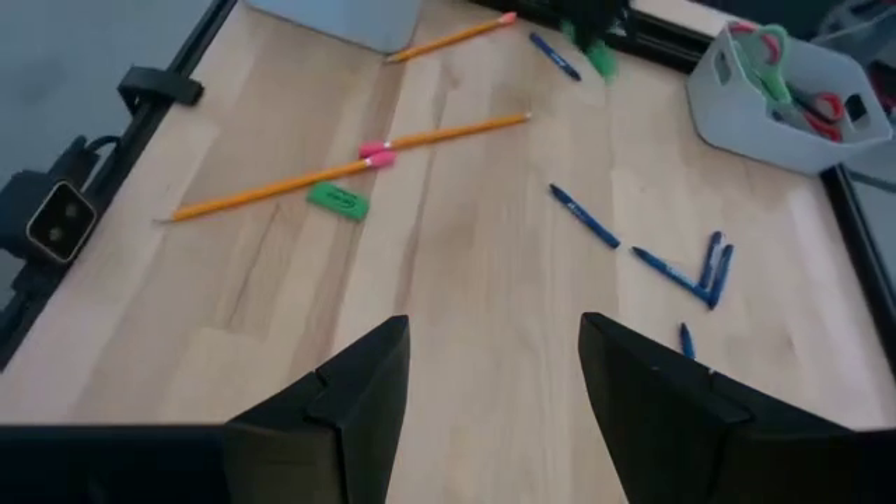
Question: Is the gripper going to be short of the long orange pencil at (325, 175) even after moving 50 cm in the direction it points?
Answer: no

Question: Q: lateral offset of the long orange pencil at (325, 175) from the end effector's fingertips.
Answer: My estimate is 12 cm left.

